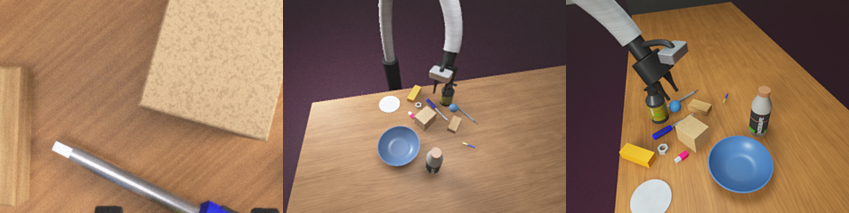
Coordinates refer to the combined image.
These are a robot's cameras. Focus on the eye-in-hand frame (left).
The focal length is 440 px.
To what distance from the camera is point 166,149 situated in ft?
0.79

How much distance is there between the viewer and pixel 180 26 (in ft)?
0.60

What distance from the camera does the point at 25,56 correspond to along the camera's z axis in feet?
0.81

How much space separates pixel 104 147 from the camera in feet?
0.80

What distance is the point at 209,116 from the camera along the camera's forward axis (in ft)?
0.59

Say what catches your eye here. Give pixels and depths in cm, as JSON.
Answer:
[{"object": "box", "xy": [223, 43], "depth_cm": 18.1}]
